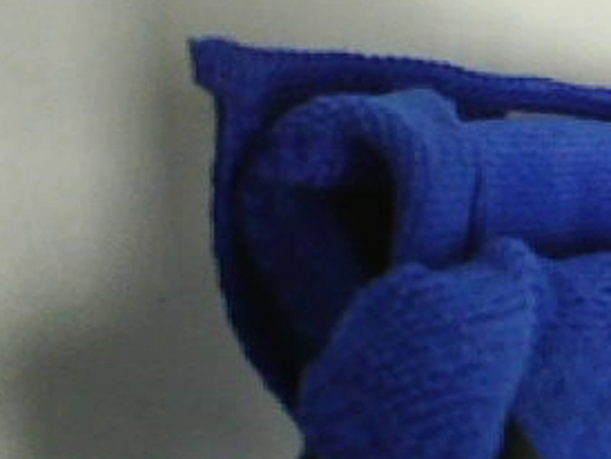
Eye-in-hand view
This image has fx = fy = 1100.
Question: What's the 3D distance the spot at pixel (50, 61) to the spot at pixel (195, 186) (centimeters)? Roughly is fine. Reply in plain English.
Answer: As the crow flies, the spot at pixel (50, 61) to the spot at pixel (195, 186) is 3 cm.

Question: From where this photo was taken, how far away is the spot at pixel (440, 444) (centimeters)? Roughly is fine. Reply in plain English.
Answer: The range from the camera to the spot at pixel (440, 444) is 9 cm.

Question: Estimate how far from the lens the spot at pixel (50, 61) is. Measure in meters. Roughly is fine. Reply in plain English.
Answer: The spot at pixel (50, 61) sits 0.19 m from the camera.

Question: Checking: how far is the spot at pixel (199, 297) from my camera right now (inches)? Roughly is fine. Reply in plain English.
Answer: The estimated depth of the spot at pixel (199, 297) from the camera is 8 in.

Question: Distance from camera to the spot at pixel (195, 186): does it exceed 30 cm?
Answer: no

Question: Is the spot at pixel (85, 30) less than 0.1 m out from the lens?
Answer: no

